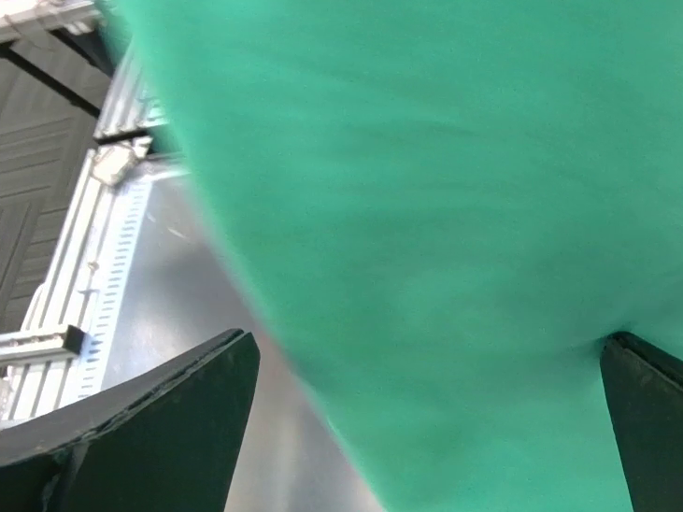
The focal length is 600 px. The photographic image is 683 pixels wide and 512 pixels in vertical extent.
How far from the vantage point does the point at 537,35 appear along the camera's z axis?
3.94 inches

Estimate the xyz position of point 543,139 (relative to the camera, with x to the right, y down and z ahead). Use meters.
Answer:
(0.038, -0.022, 0.109)

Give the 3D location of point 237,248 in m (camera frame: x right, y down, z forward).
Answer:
(-0.020, -0.001, 0.122)

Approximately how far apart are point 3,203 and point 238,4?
277.4 centimetres

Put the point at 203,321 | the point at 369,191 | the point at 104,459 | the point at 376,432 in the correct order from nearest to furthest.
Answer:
the point at 104,459
the point at 369,191
the point at 376,432
the point at 203,321

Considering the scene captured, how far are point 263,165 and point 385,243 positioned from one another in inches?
1.09

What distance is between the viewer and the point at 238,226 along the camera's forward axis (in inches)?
4.73

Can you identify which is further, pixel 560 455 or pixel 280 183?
pixel 560 455

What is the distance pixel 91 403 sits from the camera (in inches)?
4.15

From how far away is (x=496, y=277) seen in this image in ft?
0.41

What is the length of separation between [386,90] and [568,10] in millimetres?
33

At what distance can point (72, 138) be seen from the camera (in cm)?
263.1

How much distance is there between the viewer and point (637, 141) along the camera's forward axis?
108 millimetres

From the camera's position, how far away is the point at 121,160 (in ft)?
3.06

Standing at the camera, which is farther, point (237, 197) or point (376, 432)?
point (376, 432)

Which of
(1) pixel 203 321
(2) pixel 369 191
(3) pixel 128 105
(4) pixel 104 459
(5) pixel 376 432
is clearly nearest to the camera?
(4) pixel 104 459

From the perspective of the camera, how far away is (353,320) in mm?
131

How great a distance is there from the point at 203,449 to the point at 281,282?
0.04 meters

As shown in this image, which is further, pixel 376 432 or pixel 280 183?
pixel 376 432

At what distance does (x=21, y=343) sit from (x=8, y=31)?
767 mm

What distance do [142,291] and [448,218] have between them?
71.6 centimetres

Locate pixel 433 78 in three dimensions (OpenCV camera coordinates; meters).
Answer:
(0.016, -0.031, 0.105)

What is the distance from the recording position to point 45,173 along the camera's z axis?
2.56 m
